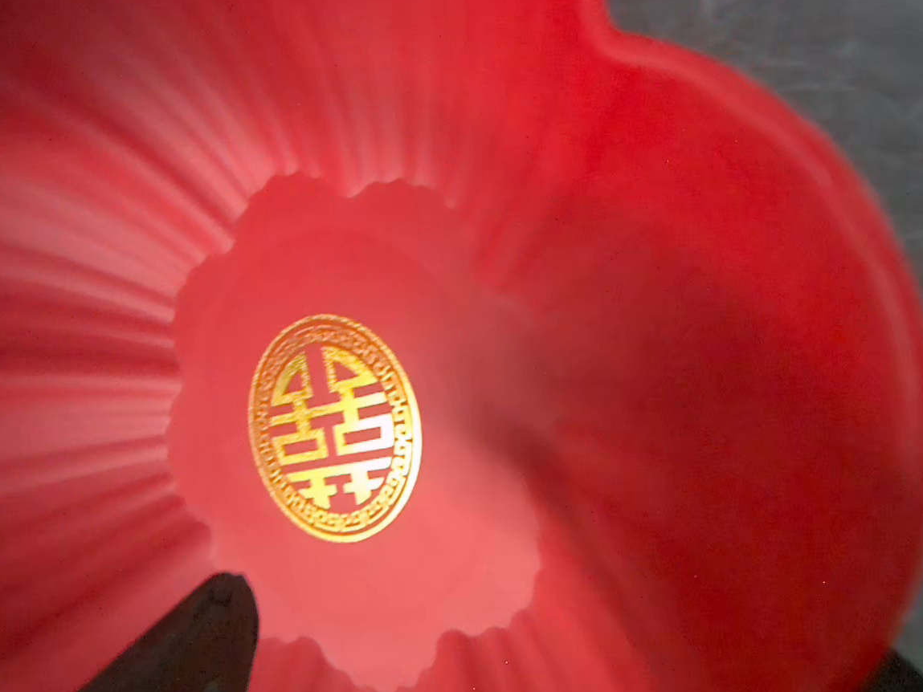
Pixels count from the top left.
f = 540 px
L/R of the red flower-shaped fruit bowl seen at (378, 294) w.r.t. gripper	left
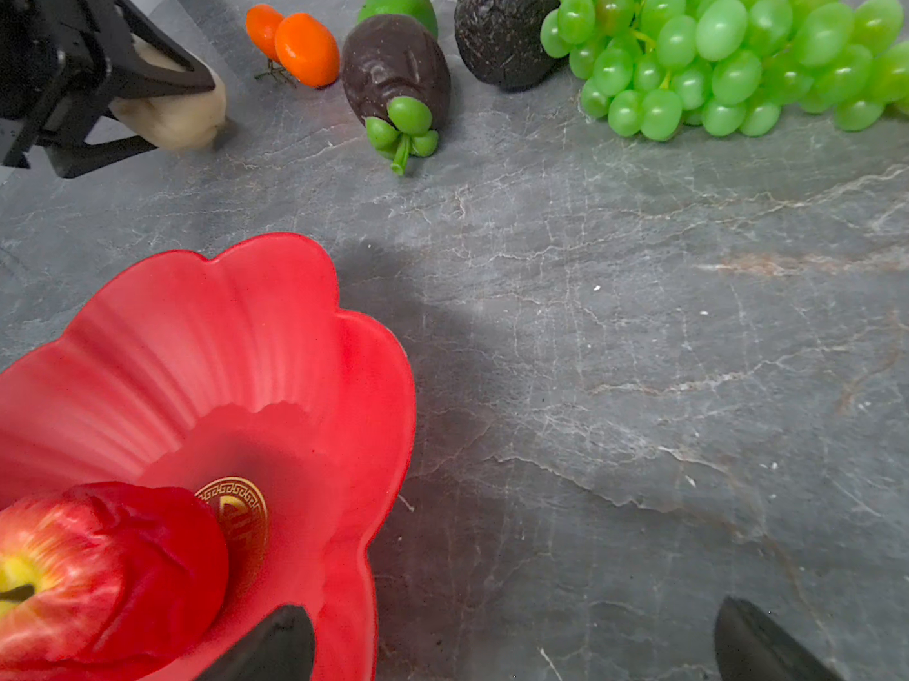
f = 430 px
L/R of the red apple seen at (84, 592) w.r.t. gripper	left
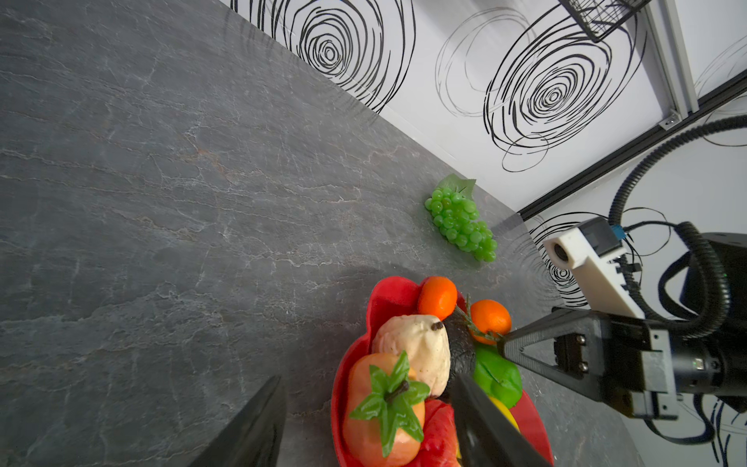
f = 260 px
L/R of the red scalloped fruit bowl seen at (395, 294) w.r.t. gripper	right
